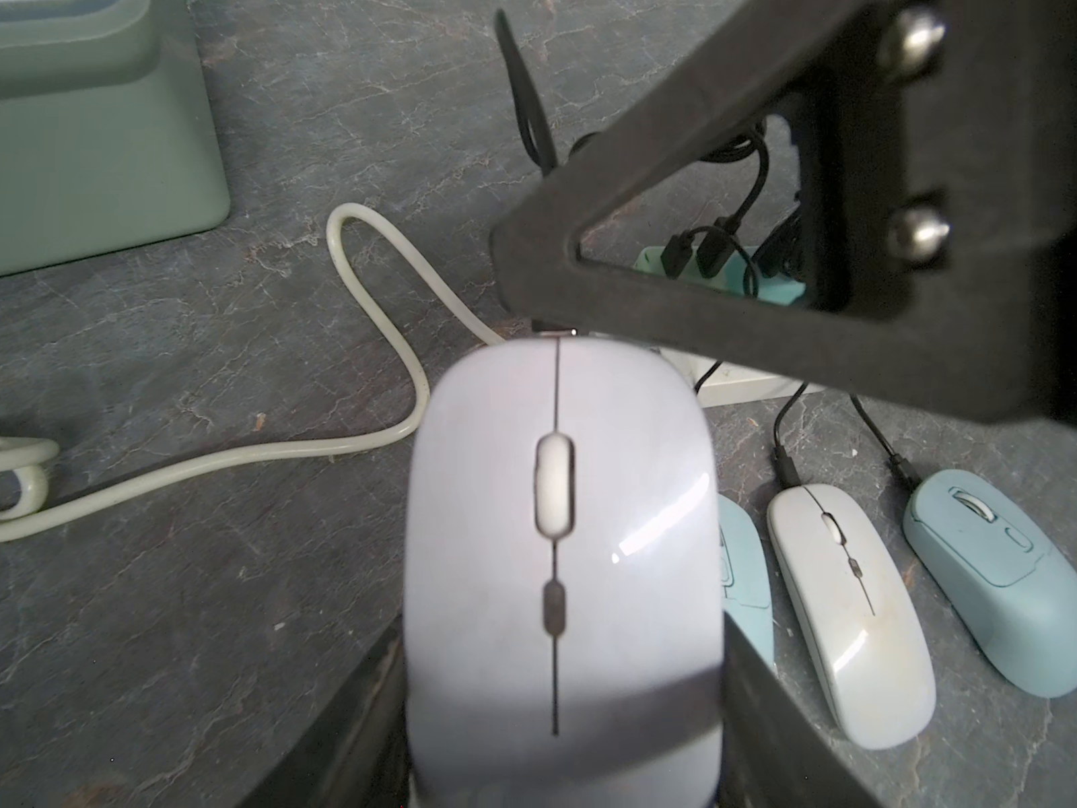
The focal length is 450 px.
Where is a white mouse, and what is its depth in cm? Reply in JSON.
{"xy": [852, 604], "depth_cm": 20.9}
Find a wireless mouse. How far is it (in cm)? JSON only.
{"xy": [1014, 587], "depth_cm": 21.7}
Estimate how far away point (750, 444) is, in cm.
26.3
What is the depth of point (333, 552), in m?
0.203
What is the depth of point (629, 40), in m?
0.407
